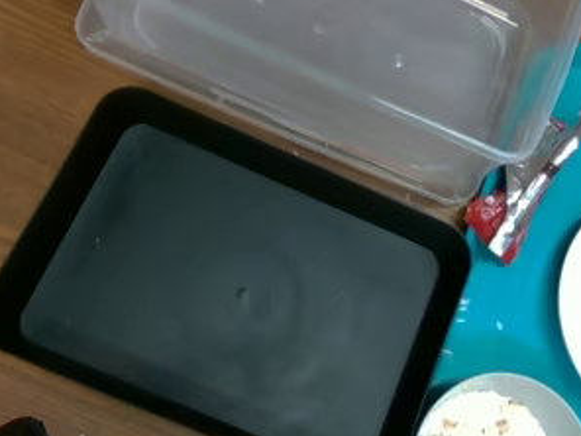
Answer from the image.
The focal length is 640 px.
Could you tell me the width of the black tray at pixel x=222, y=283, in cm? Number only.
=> 19.4
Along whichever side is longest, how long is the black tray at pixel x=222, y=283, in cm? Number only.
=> 28.2
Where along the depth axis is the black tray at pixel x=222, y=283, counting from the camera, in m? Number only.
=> 0.431
